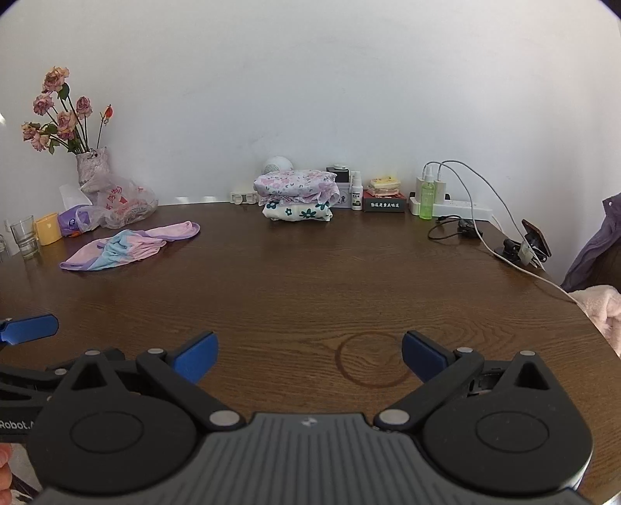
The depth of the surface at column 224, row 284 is 15.8 inches.
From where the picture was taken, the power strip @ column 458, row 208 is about 25.1 inches away.
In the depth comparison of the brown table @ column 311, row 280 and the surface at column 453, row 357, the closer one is the surface at column 453, row 357.
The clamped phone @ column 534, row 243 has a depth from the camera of 17.1 inches.
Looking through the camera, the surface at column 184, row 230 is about 23.0 inches away.
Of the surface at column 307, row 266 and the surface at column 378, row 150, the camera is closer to the surface at column 307, row 266.
